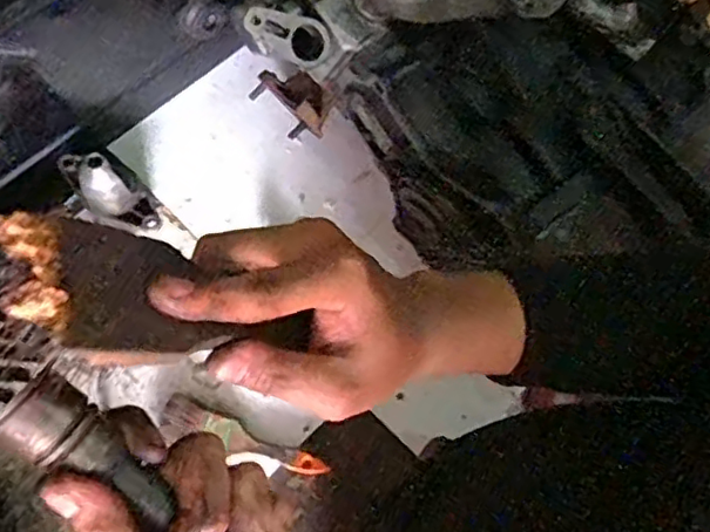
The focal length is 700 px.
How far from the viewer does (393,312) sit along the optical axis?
310mm

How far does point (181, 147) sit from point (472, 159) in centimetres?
41.5

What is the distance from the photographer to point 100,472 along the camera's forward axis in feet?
0.83

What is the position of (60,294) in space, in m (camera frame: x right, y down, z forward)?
(-0.084, 0.008, 0.206)

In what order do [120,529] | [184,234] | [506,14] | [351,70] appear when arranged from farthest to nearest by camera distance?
[184,234] → [351,70] → [506,14] → [120,529]

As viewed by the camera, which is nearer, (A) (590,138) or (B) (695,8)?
(A) (590,138)

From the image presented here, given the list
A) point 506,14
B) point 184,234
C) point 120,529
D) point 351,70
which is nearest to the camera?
point 120,529

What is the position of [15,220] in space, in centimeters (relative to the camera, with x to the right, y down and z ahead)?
(-9.7, -1.3, 20.5)

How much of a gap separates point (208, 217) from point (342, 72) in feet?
0.88

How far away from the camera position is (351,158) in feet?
2.85

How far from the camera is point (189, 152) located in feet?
2.91

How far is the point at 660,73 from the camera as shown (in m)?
0.63

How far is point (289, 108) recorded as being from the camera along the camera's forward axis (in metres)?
0.84

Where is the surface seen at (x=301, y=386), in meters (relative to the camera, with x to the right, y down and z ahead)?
(-0.022, 0.049, 0.290)

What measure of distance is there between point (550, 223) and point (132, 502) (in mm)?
477

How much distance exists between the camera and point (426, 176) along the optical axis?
0.66 m

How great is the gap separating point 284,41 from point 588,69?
0.27m

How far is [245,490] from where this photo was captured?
27.1 cm

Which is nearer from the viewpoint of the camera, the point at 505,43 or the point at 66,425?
the point at 66,425

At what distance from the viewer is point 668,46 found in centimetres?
64.2

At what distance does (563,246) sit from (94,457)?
0.48 meters

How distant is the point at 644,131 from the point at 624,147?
0.02 m

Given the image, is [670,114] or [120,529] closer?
[120,529]
